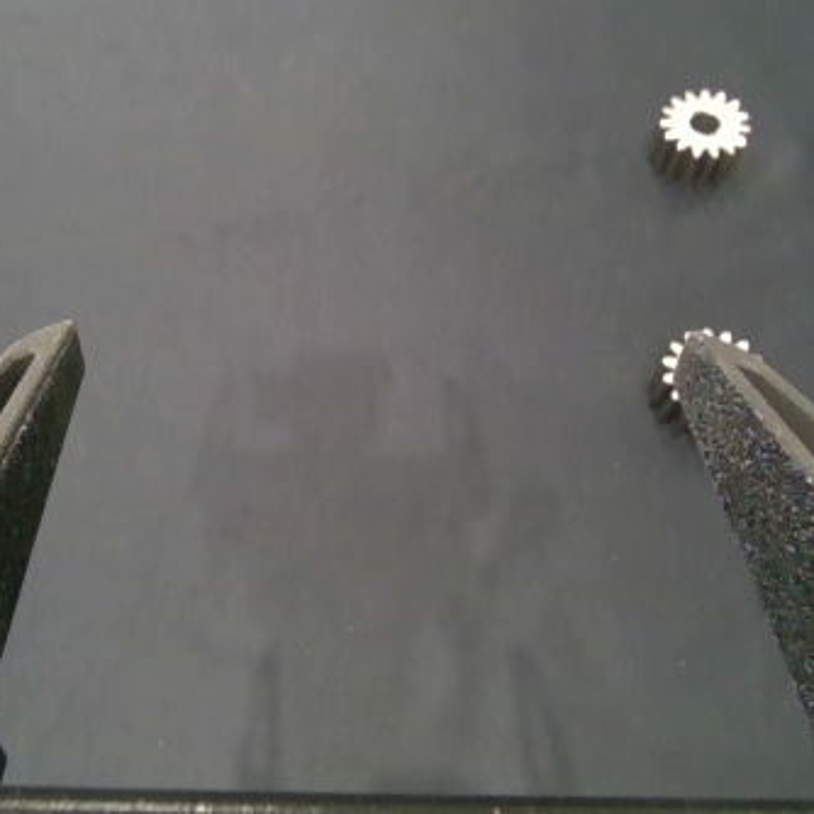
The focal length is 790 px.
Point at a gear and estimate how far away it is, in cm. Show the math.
Location: (700, 132)
Edge pixels: (693, 181), (710, 93)
Size in pixels = √((710 - 693)² + (181 - 93)²) = 90 px
Physical size ≈ 4.5 cm
Distance = focal length · physical size / size in pixels = 790 · 4.5 / 90 = 39.5 cm
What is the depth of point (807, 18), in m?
0.439
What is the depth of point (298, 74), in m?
0.456
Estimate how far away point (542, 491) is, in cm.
34.6
